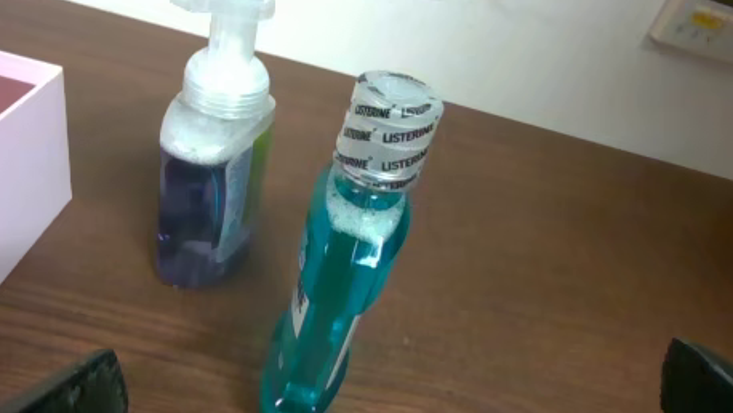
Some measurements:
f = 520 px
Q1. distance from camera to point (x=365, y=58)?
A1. 599 mm

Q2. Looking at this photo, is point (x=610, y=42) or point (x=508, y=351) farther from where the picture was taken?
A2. Point (x=610, y=42)

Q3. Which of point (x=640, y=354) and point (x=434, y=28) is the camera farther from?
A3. Point (x=434, y=28)

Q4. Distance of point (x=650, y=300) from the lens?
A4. 423 mm

